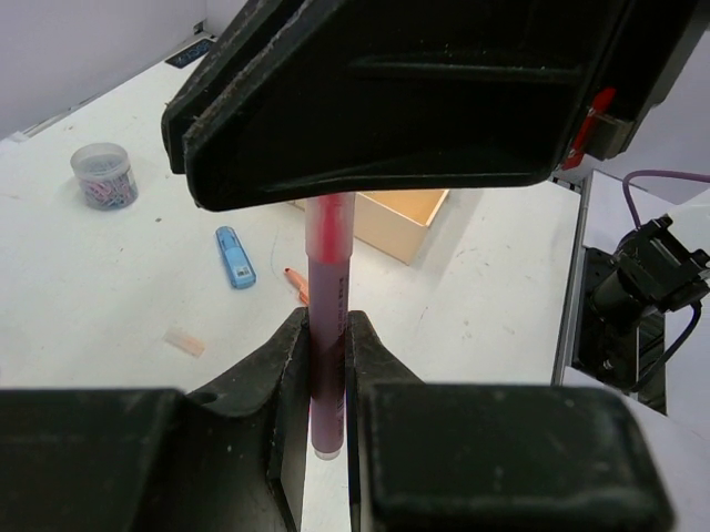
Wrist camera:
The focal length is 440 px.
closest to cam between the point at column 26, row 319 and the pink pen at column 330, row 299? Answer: pink pen at column 330, row 299
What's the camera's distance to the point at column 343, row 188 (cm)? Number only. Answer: 9.6
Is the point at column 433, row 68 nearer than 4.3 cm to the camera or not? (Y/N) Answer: N
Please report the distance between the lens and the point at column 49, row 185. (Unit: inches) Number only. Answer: 20.1
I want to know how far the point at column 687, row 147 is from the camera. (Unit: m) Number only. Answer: 0.638
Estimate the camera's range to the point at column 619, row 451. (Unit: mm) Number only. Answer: 31
